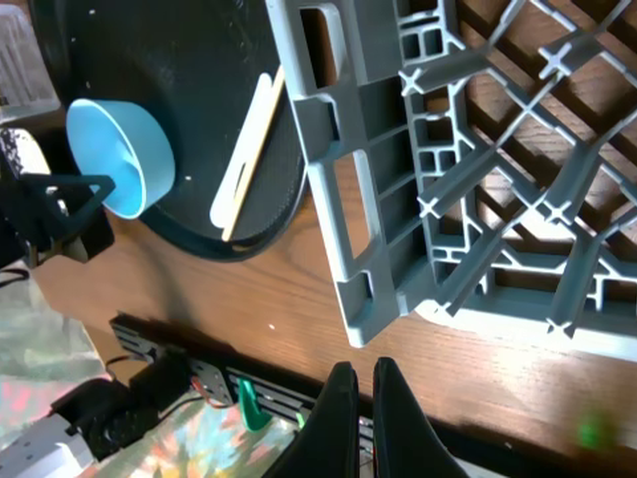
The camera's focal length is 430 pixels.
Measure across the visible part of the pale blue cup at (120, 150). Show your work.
Physical span ≈ 11.1 cm
Endpoints: (84, 99), (157, 200)
Apparent span = √((157 - 84)² + (200 - 99)²) = 125 px
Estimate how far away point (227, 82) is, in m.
0.346
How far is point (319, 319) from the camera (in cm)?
42.3
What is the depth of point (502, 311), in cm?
26.9
